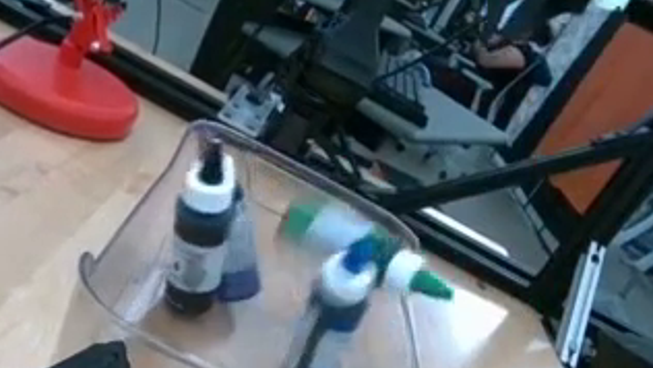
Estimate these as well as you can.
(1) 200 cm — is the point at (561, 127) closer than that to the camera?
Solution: No.
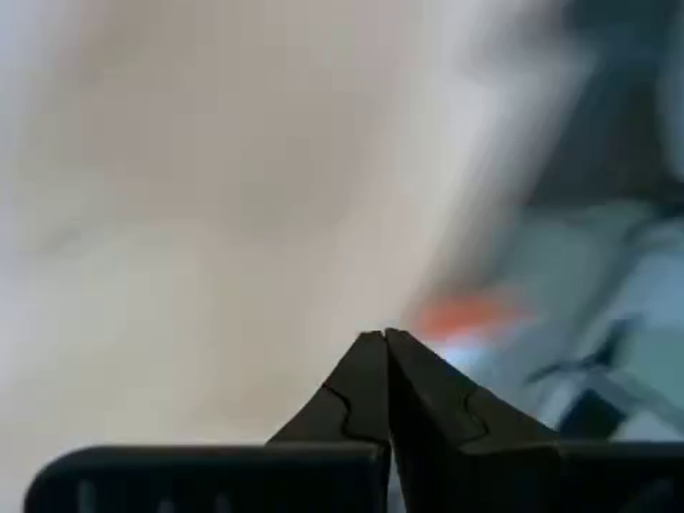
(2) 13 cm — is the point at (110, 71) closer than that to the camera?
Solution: Yes.
